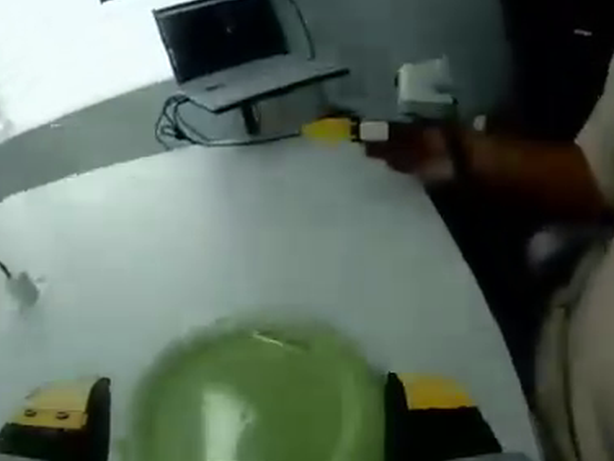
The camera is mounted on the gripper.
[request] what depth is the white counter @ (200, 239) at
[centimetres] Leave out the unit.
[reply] 46.8
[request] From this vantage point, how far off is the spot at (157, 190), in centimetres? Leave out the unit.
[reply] 63.1
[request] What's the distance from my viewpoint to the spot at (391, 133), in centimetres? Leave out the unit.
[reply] 37.9
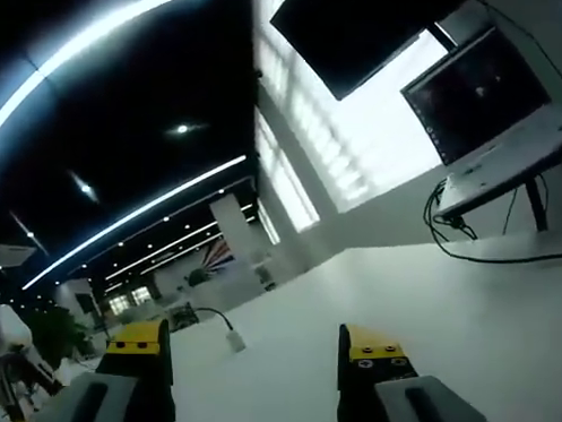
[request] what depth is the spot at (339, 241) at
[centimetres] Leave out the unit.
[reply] 246.4
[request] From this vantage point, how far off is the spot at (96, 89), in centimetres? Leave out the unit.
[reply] 157.1
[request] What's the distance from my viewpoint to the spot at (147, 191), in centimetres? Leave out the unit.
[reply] 365.4
